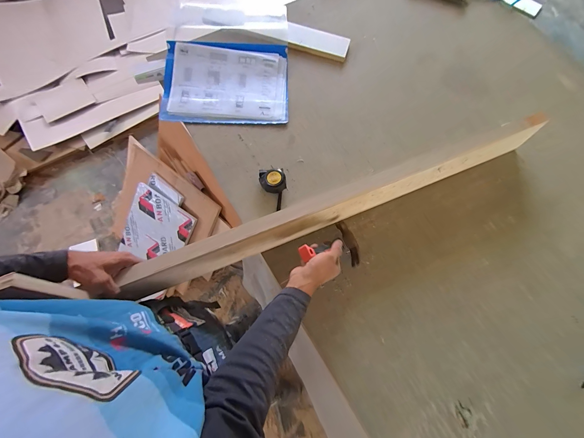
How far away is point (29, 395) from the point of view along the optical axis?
0.200 meters

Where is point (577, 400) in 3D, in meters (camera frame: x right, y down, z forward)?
(0.586, 0.371, 0.545)

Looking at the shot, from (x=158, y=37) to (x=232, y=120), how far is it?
1385 mm

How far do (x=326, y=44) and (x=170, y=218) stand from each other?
0.889m

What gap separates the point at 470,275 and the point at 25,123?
2.156 meters

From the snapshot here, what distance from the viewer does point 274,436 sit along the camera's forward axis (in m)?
1.070

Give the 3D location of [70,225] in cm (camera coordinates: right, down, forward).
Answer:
(-129.3, 3.6, 155.5)

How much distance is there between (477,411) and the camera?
543mm

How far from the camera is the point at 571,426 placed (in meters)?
0.531

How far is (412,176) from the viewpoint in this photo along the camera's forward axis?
0.599 metres

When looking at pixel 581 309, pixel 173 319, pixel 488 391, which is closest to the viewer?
pixel 173 319

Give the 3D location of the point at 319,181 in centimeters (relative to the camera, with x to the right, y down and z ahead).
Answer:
(7.4, -9.9, 71.3)

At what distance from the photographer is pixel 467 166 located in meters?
0.704

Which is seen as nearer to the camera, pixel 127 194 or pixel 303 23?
pixel 303 23

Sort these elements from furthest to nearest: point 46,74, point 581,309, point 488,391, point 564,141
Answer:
point 46,74 → point 564,141 → point 581,309 → point 488,391

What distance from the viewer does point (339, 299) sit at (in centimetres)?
60.4

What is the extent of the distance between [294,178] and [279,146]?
0.334 feet

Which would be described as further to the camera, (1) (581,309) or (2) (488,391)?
(1) (581,309)

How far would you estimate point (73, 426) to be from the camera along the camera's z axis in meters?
0.202

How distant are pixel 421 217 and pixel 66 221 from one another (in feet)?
6.059

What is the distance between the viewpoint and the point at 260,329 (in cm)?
43.6

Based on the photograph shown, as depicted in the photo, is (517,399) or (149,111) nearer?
(517,399)

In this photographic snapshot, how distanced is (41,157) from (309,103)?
1.585m
